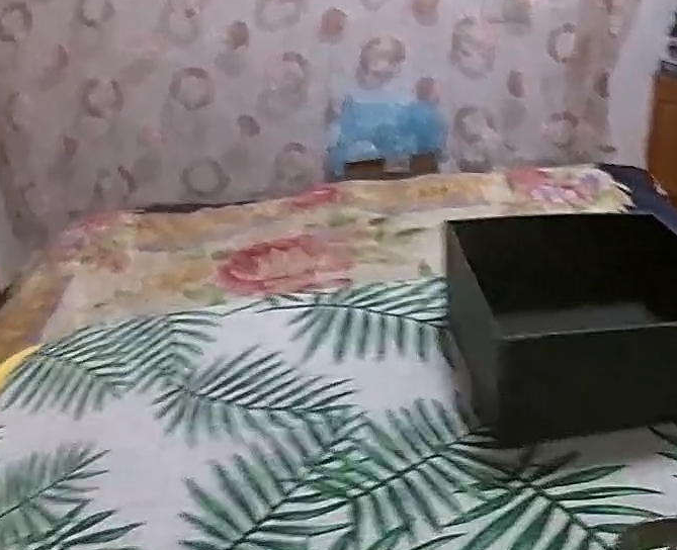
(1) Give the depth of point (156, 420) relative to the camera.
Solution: 310 millimetres
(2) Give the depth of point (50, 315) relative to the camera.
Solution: 1046 millimetres
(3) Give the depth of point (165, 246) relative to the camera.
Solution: 1351 millimetres
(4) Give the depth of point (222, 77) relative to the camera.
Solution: 2026 millimetres
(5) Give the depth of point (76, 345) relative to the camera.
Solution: 401 millimetres
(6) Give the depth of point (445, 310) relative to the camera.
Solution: 343 millimetres
